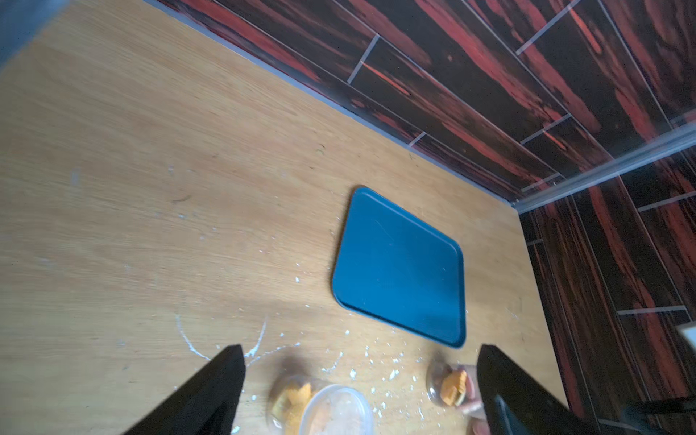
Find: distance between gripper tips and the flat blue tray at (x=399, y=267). approx. 15.0 inches
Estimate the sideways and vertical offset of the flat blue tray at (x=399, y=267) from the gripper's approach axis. right 3.2 inches and down 7.8 inches
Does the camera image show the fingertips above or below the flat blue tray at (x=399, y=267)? below
